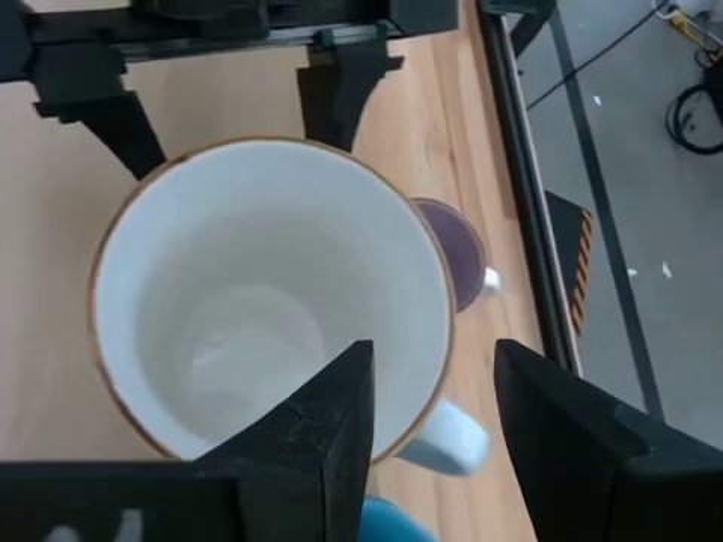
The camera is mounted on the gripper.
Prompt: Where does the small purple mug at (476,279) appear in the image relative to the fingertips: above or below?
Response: above

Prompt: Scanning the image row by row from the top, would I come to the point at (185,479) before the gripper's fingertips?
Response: no

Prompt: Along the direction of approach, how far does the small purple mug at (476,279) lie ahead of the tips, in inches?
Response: 9.1

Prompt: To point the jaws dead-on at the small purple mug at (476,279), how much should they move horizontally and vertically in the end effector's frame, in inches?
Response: right by 1.9; down by 2.8

